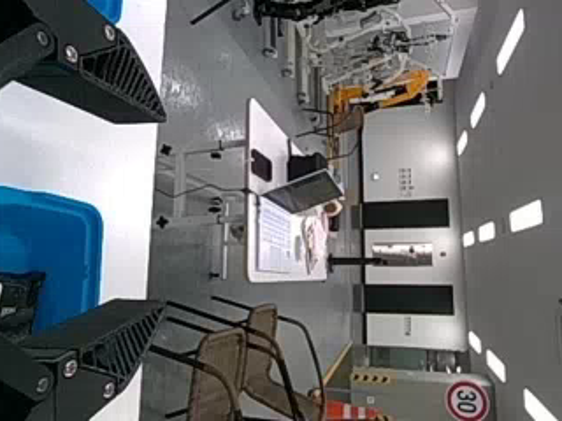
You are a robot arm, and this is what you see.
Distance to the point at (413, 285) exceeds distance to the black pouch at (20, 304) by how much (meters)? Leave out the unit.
7.74
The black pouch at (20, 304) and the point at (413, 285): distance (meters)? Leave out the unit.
8.49
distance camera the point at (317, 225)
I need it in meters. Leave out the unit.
1.96
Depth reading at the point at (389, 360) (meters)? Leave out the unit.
8.29
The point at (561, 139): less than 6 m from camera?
Yep.
